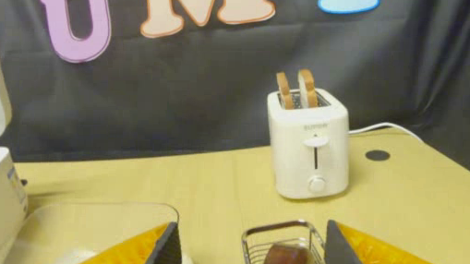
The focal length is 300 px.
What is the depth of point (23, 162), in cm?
73.9
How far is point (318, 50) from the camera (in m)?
0.762
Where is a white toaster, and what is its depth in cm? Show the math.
Position in the image: (308, 153)
Endpoints: (271, 146), (347, 140)
Size in pixels = sqrt((347 - 271)^2 + (146 - 140)^2) = 76 px
True size: about 12.6 cm
Depth = focal length * true size / size in pixels = 300 * 12.6 / 76 = 49.7 cm
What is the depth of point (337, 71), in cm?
76.5
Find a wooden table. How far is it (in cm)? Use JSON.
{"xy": [459, 213], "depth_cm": 37.3}
